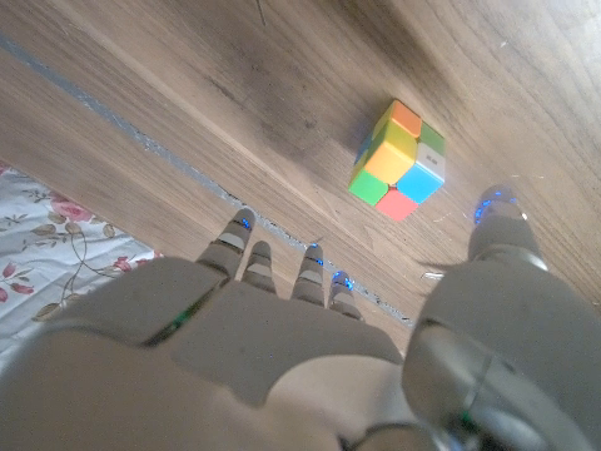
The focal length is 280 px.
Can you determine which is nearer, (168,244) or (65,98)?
(65,98)

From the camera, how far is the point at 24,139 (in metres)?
0.41

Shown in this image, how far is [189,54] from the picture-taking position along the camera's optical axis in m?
0.23

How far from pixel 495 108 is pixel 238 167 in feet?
0.77

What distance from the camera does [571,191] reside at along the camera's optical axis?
191mm

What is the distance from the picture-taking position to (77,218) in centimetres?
50.7

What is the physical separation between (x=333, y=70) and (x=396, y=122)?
0.189ft

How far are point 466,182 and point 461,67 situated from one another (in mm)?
87

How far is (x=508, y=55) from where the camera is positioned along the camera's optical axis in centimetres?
15.4

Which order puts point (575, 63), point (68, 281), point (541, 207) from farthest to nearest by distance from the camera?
point (68, 281)
point (541, 207)
point (575, 63)

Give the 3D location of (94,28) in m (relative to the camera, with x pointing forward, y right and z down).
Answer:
(0.252, -0.160, -0.144)

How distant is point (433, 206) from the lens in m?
0.25

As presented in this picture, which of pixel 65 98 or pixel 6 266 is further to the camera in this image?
pixel 6 266

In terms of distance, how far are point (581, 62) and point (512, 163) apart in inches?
2.65

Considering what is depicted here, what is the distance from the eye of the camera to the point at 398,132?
0.18 meters

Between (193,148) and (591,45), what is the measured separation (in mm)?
319

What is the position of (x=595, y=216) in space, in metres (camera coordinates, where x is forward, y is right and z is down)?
(0.197, 0.239, -0.007)

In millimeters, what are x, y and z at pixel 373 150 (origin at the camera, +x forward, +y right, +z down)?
(180, 49, -45)

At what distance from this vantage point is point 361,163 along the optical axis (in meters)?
0.20

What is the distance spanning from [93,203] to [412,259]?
480 mm

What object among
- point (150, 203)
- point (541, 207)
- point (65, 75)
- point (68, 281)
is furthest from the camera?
point (68, 281)

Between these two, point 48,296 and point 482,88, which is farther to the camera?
point 48,296

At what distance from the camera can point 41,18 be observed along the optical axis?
26.3 cm
